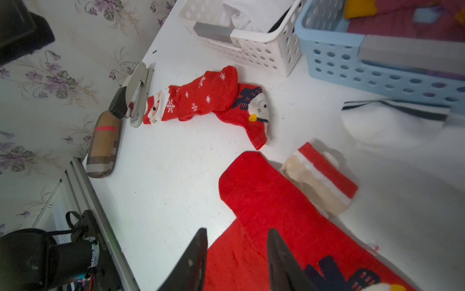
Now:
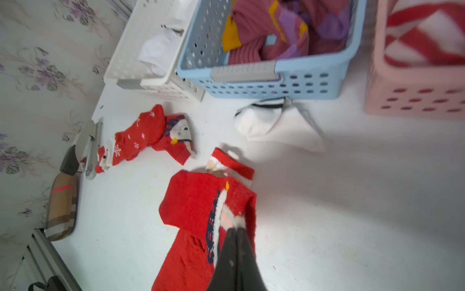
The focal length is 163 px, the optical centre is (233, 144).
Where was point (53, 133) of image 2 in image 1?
[102, 67]
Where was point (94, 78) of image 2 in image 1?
[150, 17]
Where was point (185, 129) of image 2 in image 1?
[264, 106]
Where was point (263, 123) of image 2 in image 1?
[407, 135]
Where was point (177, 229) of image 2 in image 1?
[233, 217]
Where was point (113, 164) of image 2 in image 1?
[162, 119]
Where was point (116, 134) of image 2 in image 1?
[170, 87]
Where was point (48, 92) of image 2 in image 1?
[104, 19]
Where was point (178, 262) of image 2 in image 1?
[229, 255]
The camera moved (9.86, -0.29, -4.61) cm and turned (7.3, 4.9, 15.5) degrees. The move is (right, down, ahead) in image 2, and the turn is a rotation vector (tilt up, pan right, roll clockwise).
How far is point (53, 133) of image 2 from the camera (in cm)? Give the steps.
Same point in image 1: (102, 67)
Lens distortion: small, but non-square pixels can throw off triangulation
Estimated depth ≈ 49.4 cm
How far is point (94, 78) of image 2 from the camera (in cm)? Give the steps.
Same point in image 1: (150, 17)
Lens distortion: small, but non-square pixels can throw off triangulation
Estimated depth ≈ 56.0 cm
